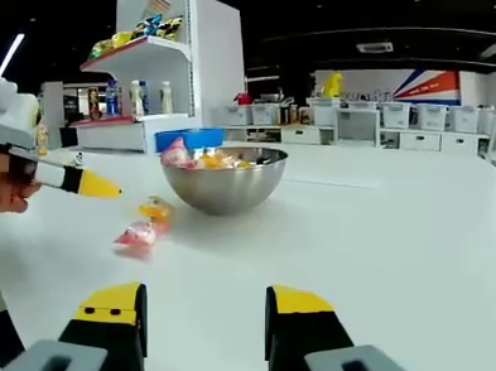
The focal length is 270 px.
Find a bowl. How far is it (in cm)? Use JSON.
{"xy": [226, 189], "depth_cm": 34.1}
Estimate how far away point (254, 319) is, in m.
0.180
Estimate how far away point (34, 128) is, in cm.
26.8
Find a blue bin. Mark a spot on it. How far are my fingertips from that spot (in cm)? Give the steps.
Where the fingertips would meet: at (233, 267), depth ~ 12.8 cm
Blue bin: at (194, 138), depth ~ 110.9 cm
Forward = object depth - fingertip depth = 110.9 - 12.8 = 98.1 cm
Right of the fingertips ~ -8.0 cm
Down from the fingertips ~ -14.2 cm
Straight-line distance = sqrt(forward**2 + right**2 + down**2) = sqrt(98.1**2 + (-8.0)**2 + (-14.2)**2) = 99.4 cm
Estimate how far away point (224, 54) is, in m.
3.432
